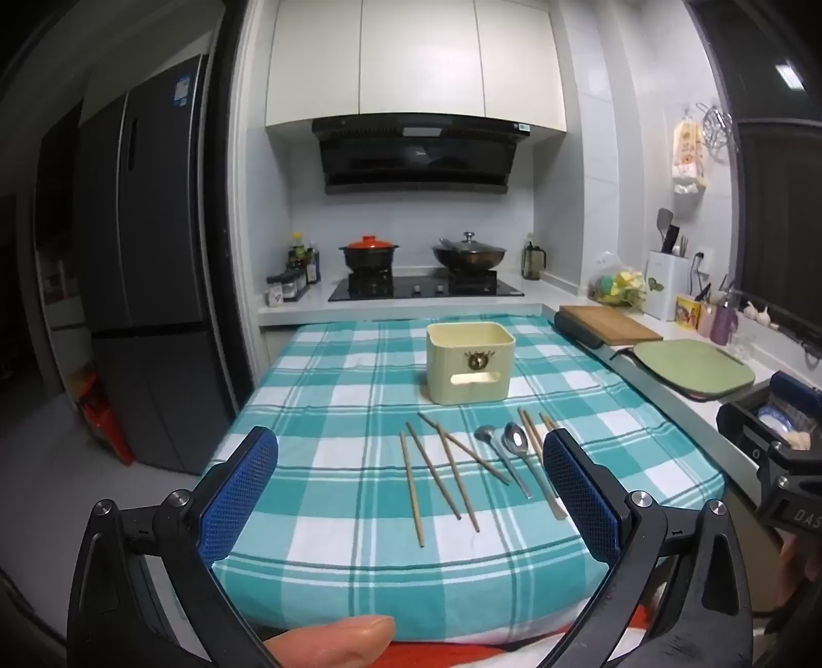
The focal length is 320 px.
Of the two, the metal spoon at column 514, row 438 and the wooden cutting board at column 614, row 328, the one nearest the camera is the metal spoon.
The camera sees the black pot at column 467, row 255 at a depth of 118 cm.
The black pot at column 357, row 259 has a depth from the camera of 122 cm.
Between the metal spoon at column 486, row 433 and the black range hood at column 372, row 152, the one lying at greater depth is the black range hood.
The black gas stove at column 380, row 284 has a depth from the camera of 127 cm.
